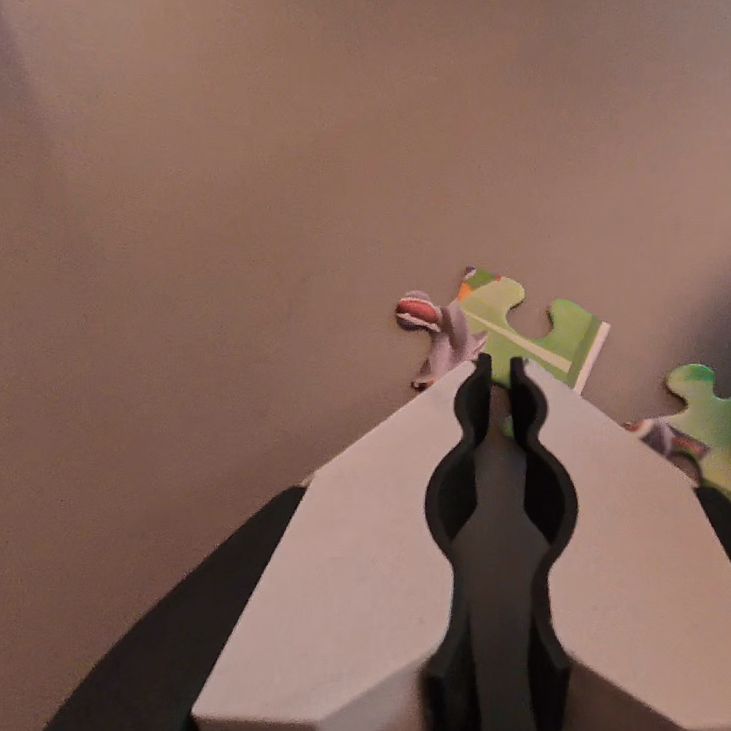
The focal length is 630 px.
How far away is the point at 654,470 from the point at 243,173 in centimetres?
13.4

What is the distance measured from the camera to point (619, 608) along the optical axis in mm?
68

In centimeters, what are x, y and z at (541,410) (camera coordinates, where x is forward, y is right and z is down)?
(11.0, 3.2, 0.9)

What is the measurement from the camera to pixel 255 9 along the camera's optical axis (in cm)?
19.7

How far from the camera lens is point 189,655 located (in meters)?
0.073

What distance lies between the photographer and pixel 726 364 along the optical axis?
14.2 centimetres

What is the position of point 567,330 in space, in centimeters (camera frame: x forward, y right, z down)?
(15.3, 5.1, -0.8)

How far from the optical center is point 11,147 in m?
0.196

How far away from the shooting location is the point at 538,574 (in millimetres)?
75

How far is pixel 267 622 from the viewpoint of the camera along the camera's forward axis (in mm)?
75

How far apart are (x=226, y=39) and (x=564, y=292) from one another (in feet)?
0.380

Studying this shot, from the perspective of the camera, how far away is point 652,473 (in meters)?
0.089

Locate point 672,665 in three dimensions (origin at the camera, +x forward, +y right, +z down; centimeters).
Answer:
(6.0, 3.3, 3.3)

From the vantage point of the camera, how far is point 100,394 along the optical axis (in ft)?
0.559
